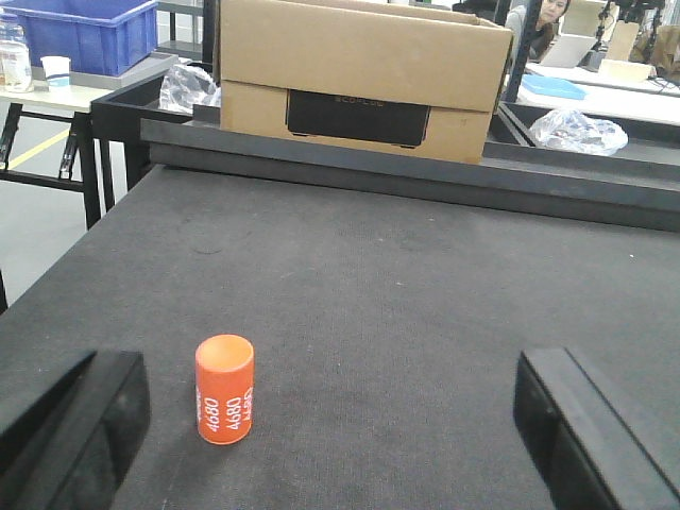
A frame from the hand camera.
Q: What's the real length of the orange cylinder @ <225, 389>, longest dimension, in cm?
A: About 8.8 centimeters.
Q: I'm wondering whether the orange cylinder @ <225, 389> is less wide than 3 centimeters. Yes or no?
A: No.
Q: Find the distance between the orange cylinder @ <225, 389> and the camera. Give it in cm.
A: About 40.0 centimeters.
